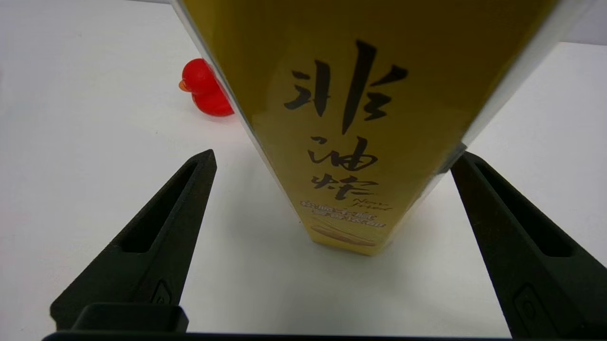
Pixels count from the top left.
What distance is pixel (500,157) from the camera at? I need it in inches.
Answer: It's roughly 8.2 inches from the lens.
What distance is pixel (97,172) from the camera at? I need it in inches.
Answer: It's roughly 9.7 inches from the lens.
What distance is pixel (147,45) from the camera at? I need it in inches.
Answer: It's roughly 11.8 inches from the lens.
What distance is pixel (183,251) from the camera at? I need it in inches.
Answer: It's roughly 3.5 inches from the lens.
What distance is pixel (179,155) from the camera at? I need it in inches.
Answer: It's roughly 9.6 inches from the lens.
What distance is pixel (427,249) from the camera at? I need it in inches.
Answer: It's roughly 7.5 inches from the lens.
